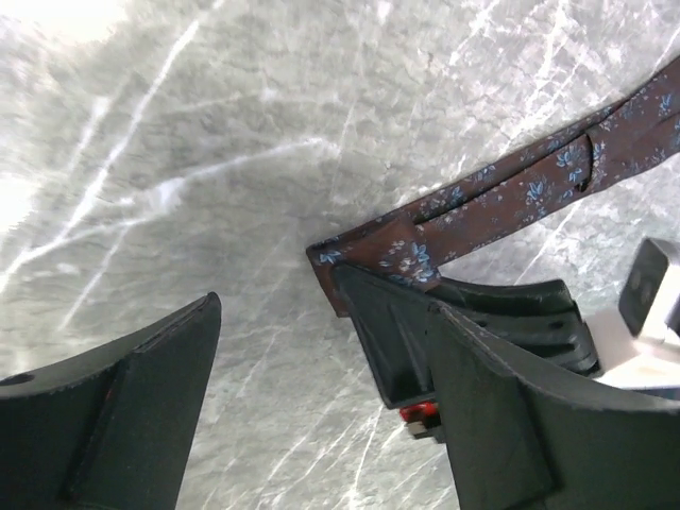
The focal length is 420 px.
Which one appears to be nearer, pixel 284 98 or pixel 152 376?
pixel 152 376

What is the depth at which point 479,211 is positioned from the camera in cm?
28.0

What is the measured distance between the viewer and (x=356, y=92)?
221 millimetres

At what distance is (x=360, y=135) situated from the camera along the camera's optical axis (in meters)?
0.230

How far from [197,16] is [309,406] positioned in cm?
23.6

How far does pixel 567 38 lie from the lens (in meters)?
0.276

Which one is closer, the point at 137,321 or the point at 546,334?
the point at 546,334

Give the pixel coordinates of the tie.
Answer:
[499, 197]

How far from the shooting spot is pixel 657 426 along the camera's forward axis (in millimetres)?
44

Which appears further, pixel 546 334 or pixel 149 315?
pixel 149 315

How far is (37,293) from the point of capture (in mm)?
184

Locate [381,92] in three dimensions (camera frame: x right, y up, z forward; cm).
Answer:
(2.4, 9.0, 22.7)

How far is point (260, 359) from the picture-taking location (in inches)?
9.94

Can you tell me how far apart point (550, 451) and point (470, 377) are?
0.123 ft

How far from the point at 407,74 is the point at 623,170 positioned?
22.2 cm

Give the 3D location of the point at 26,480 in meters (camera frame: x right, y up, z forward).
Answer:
(-0.047, -0.034, 0.062)

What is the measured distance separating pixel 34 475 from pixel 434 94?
24.4 centimetres

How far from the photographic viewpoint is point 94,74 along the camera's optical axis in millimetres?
166
